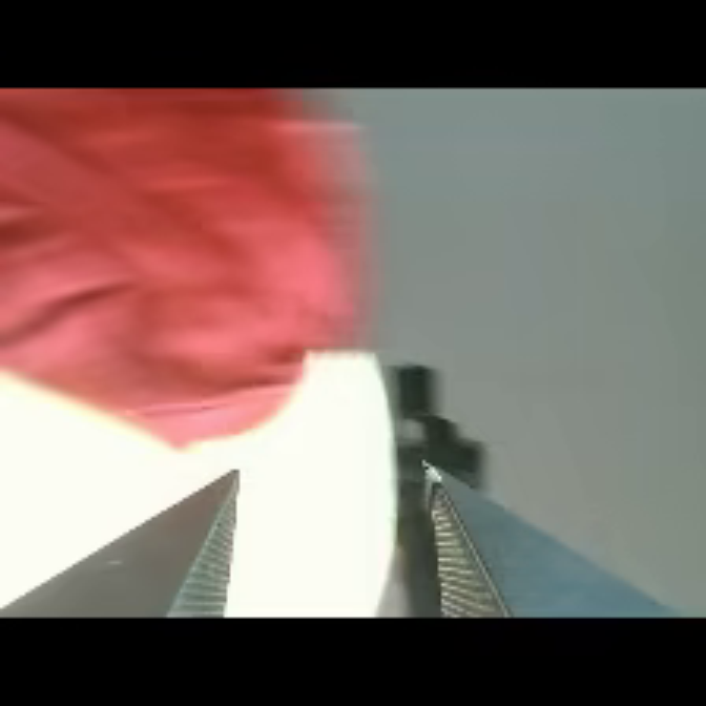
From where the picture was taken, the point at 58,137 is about 34.6 centimetres away.
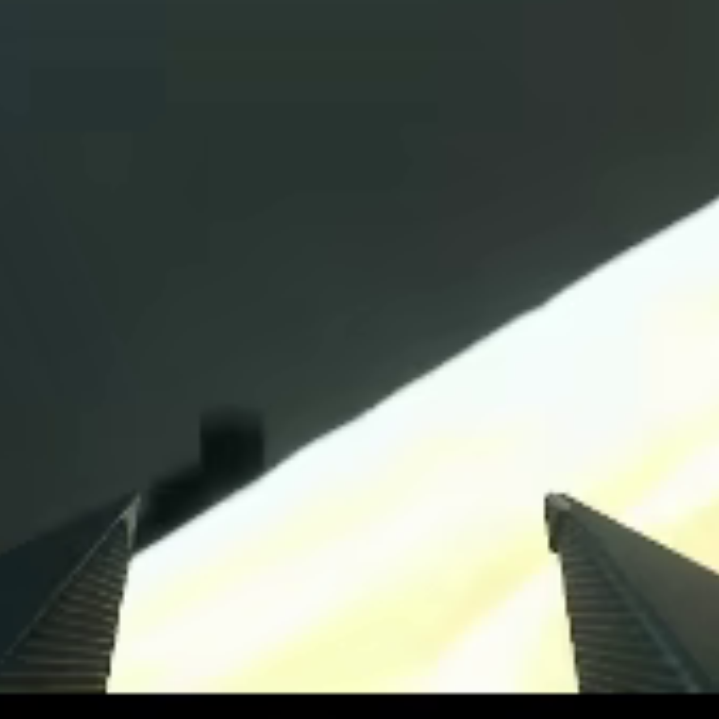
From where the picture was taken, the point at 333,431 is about 36.6 centimetres away.
